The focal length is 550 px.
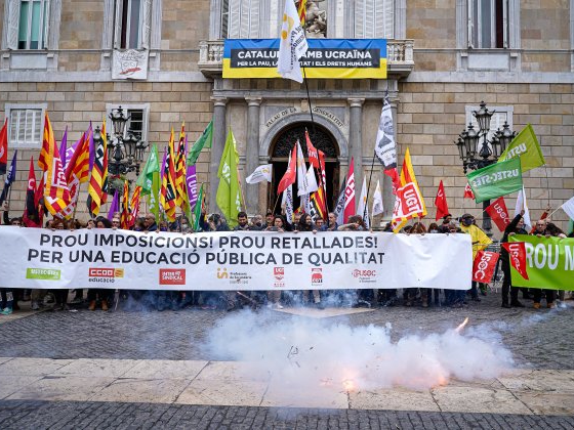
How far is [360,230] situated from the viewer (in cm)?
1069

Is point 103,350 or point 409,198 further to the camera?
point 409,198

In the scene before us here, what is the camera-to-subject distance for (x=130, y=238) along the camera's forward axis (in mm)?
10154

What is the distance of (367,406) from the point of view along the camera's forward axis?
4.86 metres

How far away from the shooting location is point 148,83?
2008cm

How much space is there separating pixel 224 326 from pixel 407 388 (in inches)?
155

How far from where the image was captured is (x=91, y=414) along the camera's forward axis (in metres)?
4.71

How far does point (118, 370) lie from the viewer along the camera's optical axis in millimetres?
6119

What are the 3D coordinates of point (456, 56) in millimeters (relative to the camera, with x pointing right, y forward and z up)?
(5992, 19319, 5592)

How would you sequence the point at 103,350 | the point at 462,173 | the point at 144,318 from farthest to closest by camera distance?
the point at 462,173 > the point at 144,318 > the point at 103,350

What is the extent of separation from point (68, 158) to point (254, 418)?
29.0 feet

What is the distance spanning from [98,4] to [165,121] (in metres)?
5.19

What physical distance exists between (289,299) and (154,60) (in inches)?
511

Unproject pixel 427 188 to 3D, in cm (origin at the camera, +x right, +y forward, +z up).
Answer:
(487, 1893, 90)

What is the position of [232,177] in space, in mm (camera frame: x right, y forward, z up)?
(-1179, 11847, 805)

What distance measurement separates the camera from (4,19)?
813 inches

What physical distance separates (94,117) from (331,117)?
8.61 metres

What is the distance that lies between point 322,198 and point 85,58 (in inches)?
477

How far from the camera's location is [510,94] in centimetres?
1913

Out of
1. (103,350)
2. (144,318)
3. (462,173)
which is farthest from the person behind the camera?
(462,173)

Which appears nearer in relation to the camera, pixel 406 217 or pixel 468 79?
pixel 406 217

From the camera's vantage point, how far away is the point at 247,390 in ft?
17.5

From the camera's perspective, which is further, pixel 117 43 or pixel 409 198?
pixel 117 43
